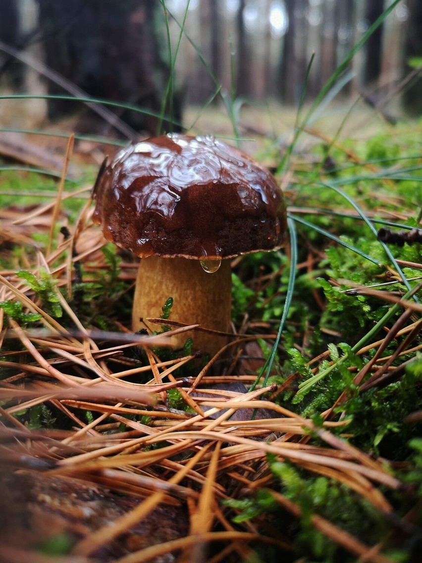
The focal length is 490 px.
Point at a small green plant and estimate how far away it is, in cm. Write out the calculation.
Location: (44, 290)
Endpoints: (26, 269), (61, 315)
Size in pixels = sqrt((61 - 26)**2 + (315 - 269)**2) = 58 px
Actual size ~ 1.9 cm
Depth = focal length * actual size / size in pixels = 490 * 1.9 / 58 = 16.1 cm
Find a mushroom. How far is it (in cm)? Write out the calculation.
Location: (187, 225)
Endpoints: (174, 134), (207, 352)
Size in pixels = sqrt((207 - 174)**2 + (352 - 134)**2) = 220 px
Actual size ~ 6.7 cm
Depth = focal length * actual size / size in pixels = 490 * 6.7 / 220 = 14.9 cm
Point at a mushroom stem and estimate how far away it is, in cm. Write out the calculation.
Location: (186, 298)
Endpoints: (137, 274), (229, 320)
Size in pixels = sqrt((229 - 137)**2 + (320 - 274)**2) = 103 px
Actual size ~ 3.5 cm
Depth = focal length * actual size / size in pixels = 490 * 3.5 / 103 = 16.7 cm
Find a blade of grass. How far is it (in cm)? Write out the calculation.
Location: (286, 306)
Endpoints: (264, 385), (291, 218)
Size in pixels = sqrt((291 - 264)**2 + (385 - 218)**2) = 169 px
Actual size ~ 5.4 cm
Depth = focal length * actual size / size in pixels = 490 * 5.4 / 169 = 15.7 cm
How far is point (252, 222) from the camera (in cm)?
15.0
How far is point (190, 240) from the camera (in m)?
0.145
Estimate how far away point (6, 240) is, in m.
0.215
